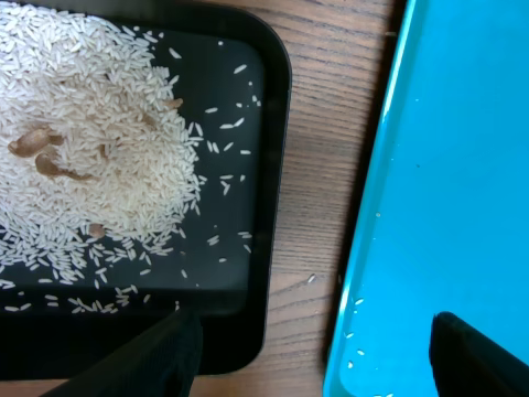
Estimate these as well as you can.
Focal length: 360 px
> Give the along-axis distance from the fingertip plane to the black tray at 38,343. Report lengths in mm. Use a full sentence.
The gripper's remaining advance to be level with the black tray at 38,343 is 75 millimetres.
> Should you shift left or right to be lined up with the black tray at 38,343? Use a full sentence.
The lateral correction needed for the black tray at 38,343 is to the left.
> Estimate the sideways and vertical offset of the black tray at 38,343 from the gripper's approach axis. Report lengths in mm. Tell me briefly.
Shift 160 millimetres to the left and 91 millimetres down.
